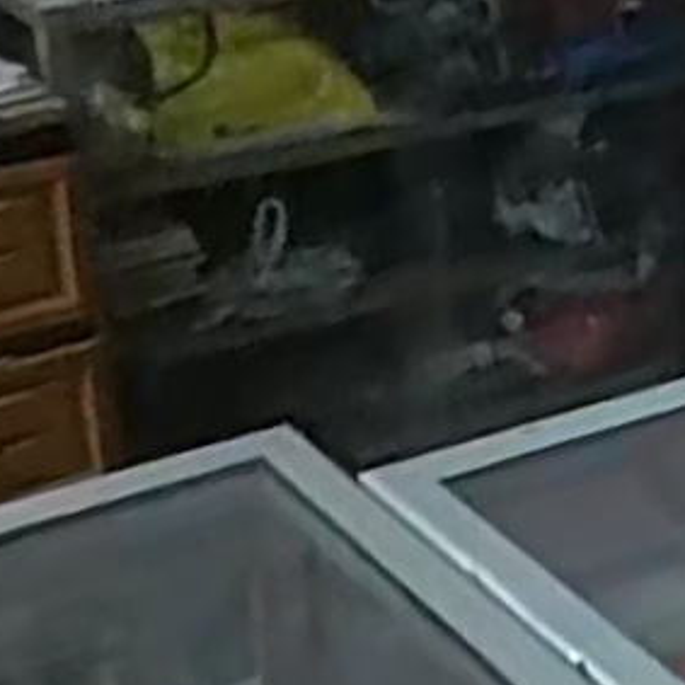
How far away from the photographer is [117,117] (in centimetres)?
203.4

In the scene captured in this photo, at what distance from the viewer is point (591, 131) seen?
232.2 cm

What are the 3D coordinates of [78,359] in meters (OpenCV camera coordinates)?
(-0.293, 0.019, 1.787)

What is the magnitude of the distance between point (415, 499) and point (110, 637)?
0.636ft

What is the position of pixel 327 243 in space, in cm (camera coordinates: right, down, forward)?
(-2.0, -13.1, 217.0)

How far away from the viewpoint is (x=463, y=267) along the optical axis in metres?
2.284

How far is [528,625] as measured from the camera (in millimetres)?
701

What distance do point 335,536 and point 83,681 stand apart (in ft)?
0.649

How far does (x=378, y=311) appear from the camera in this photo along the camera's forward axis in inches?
88.00

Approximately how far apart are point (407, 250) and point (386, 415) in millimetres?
230

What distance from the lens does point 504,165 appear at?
2278 mm

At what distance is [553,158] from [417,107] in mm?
203

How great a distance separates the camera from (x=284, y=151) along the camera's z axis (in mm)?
2096

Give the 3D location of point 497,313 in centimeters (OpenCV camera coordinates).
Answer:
(21.9, -4.0, 231.7)

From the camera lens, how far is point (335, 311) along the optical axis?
2194 millimetres

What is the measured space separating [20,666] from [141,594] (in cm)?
7.7

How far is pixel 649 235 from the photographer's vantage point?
2.363 m

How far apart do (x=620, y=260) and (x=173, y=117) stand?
27.60 inches
